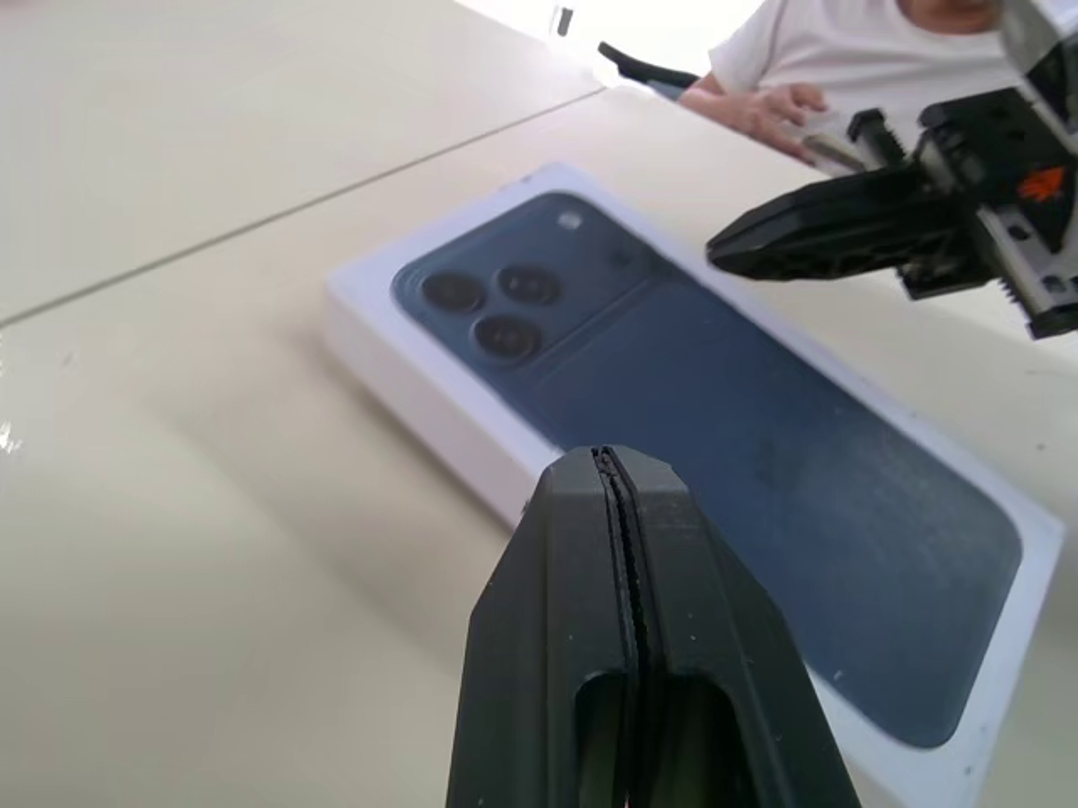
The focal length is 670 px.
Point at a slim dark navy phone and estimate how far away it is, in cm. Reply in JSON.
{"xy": [885, 559], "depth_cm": 15.7}
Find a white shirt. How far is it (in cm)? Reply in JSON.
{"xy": [854, 49], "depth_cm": 87.2}
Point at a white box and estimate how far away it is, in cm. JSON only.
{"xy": [447, 404], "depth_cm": 16.5}
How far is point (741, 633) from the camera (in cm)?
6.3
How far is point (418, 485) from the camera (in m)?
0.187
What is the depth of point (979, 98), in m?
0.204
